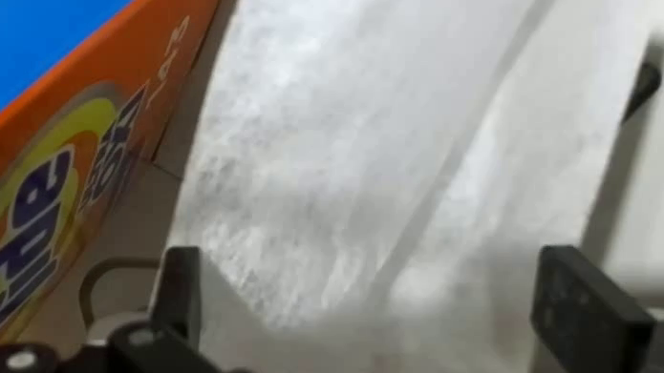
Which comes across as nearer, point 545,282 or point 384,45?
point 545,282

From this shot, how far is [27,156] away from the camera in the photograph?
15.7cm

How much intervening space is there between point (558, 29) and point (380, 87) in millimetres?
52

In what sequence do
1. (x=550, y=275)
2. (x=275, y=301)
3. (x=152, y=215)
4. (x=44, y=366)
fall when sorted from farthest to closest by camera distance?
(x=152, y=215) → (x=275, y=301) → (x=550, y=275) → (x=44, y=366)

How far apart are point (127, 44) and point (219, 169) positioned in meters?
0.04

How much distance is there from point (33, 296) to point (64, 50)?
0.11 metres

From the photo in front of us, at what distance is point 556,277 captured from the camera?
0.16 meters

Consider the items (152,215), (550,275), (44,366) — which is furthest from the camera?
(152,215)

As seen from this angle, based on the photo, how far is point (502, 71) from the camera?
20.8 centimetres

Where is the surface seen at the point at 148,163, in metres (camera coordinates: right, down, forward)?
(-0.095, -0.012, 0.353)

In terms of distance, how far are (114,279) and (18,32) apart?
224mm

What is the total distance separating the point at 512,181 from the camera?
20.7cm

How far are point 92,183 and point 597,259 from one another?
0.24m

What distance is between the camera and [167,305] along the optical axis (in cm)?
12.7

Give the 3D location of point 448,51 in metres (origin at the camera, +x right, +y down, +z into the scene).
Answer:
(0.032, -0.039, 0.206)

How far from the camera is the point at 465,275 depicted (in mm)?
207

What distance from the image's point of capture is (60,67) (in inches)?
6.00

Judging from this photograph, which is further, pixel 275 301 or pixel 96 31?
pixel 275 301

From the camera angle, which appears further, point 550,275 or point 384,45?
point 384,45

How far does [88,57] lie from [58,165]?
38 millimetres

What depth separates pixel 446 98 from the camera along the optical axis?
206mm

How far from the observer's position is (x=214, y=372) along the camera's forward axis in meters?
0.10

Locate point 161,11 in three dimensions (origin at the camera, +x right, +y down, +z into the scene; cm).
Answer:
(-5.3, -5.5, 21.4)
